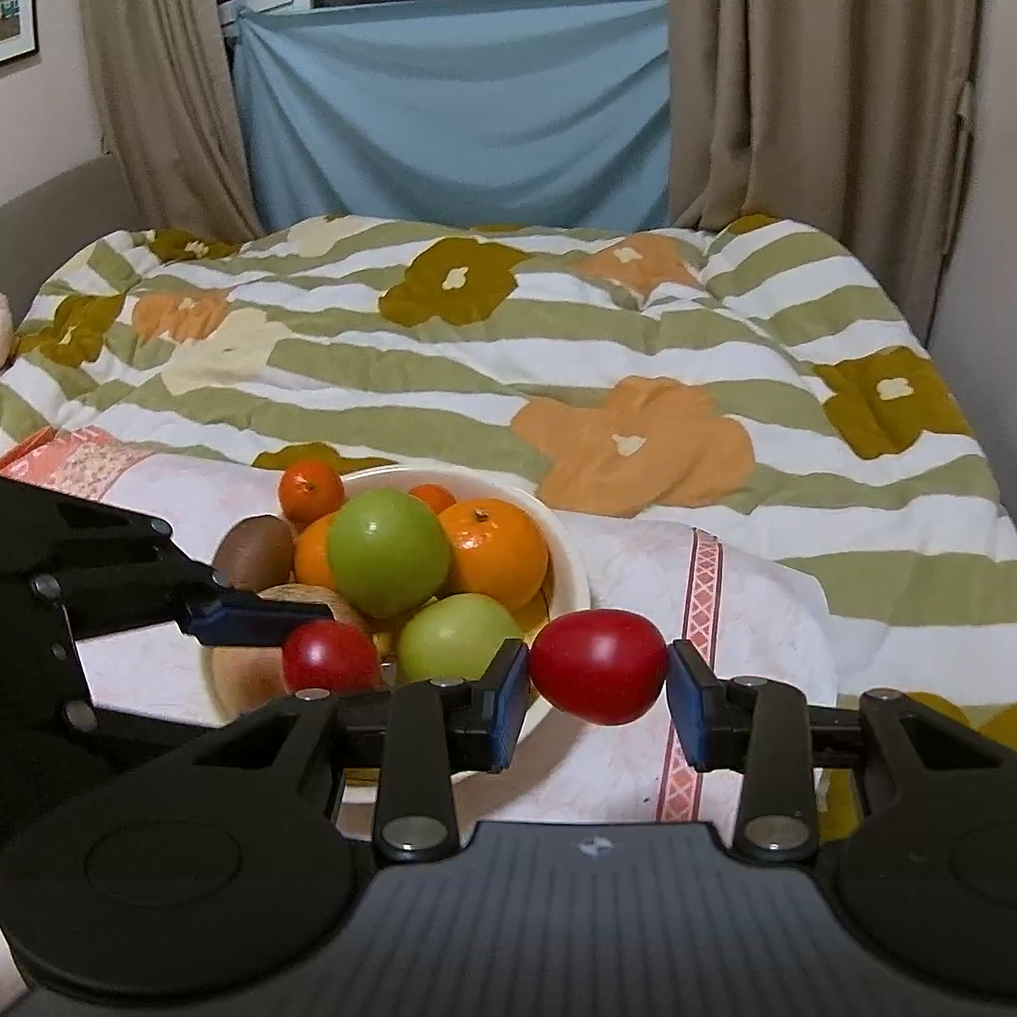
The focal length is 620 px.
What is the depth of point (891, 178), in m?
1.052
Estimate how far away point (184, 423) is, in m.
0.783
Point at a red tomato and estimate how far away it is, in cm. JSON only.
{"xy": [600, 665], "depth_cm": 13.1}
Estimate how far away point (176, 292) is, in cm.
99.7
